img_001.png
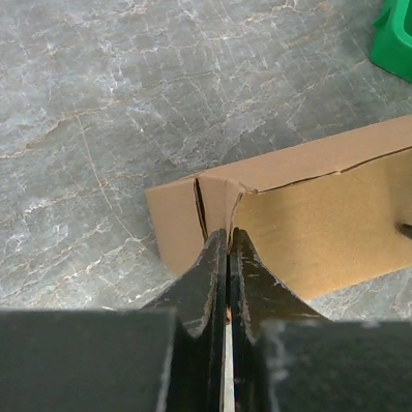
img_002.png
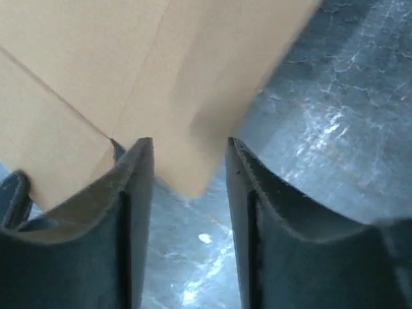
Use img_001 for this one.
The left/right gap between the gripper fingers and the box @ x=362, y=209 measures 2.4in right.
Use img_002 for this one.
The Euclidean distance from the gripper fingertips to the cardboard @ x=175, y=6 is 2.8in.
